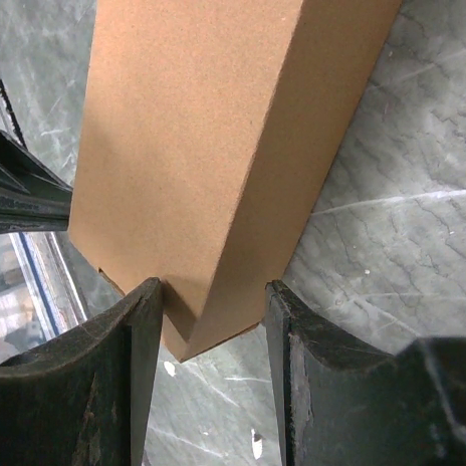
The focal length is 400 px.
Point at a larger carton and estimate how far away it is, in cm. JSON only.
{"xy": [222, 100], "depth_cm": 11.4}
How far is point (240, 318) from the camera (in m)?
0.163
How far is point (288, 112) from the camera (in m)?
0.111
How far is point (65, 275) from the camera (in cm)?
32.4
